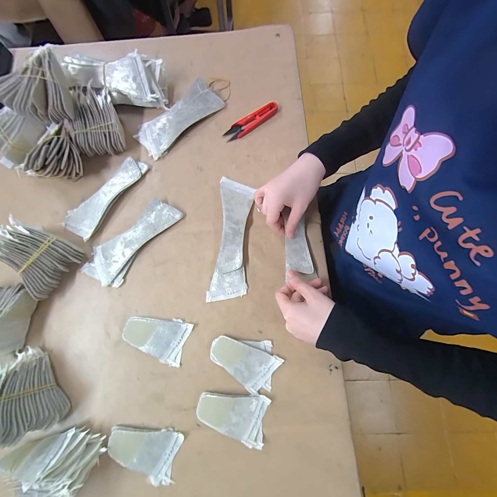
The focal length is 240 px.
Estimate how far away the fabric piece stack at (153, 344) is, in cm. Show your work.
Edge pixels: (125, 325), (183, 346)
Real size ≈ 9.4 cm
Apparent size = √((183 − 125)² + (346 − 325)²) = 62 px
Distance from the camera = focal length × real size / apparent size = 240 × 9.4 / 62 = 36.4 cm
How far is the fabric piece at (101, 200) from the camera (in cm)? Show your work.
Edge pixels: (135, 160), (72, 233)
Real size ≈ 16.9 cm
Apparent size = √((135 − 72)² + (233 − 160)²) = 96 px
Distance from the camera = focal length × real size / apparent size = 240 × 16.9 / 96 = 42.2 cm
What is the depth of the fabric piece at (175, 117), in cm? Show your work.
Edge pixels: (145, 147), (213, 90)
Real size ≈ 16.9 cm
Apparent size = √((213 − 145)² + (147 − 90)²) = 89 px
Distance from the camera = focal length × real size / apparent size = 240 × 16.9 / 89 = 45.6 cm
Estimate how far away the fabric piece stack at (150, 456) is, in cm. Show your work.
Edge pixels: (107, 440), (184, 440)
Real size ≈ 10.4 cm
Apparent size = 184 − 107 = 77 px
Distance from the camera = focal length × real size / apparent size = 240 × 10.4 / 77 = 32.4 cm
